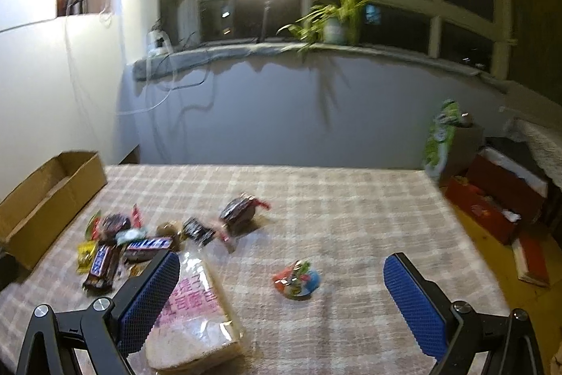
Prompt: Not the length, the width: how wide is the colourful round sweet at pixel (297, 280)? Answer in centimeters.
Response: Around 4.3 cm across.

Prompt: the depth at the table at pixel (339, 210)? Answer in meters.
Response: Roughly 0.340 m.

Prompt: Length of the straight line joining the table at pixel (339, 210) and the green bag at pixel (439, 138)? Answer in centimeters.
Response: Somewhere around 67.6 cm.

